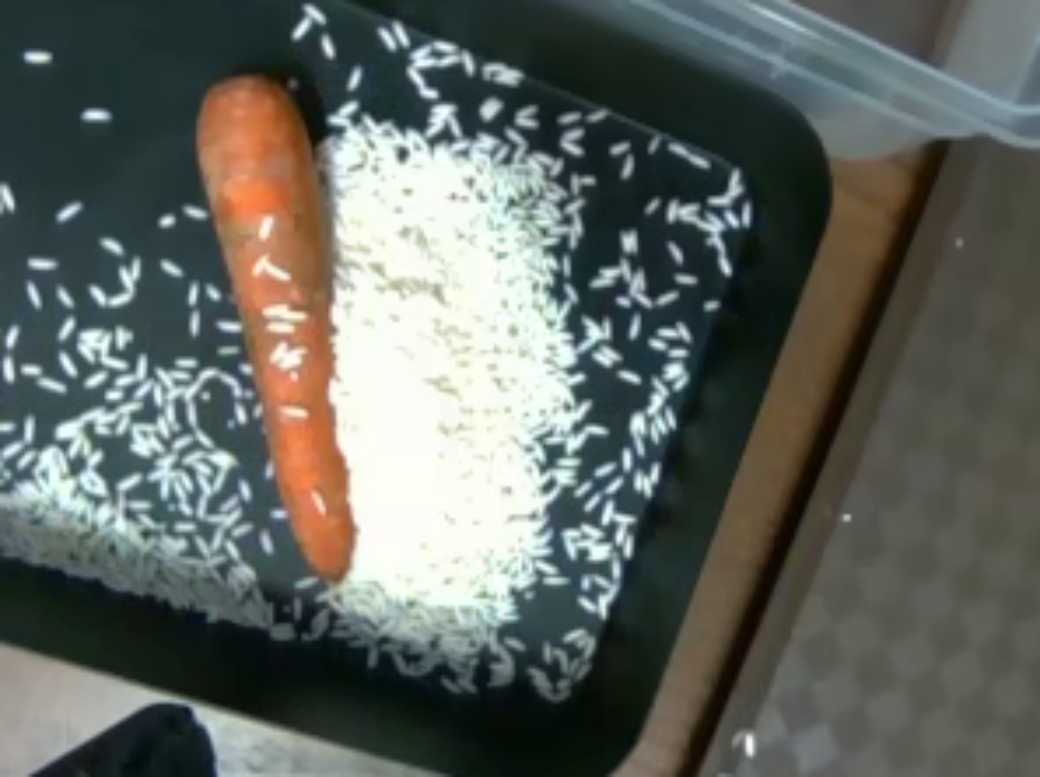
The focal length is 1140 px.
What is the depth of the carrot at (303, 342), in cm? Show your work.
Physical size ≈ 12.0 cm
Edge pixels: (238, 79), (353, 544)
Apparent size = sqrt((353 - 238)^2 + (544 - 79)^2) = 479 px
Depth = focal length * physical size / apparent size = 1140 * 12.0 / 479 = 28.6 cm
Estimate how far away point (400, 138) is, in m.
0.31
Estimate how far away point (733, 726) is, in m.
0.33
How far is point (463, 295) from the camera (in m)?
0.31
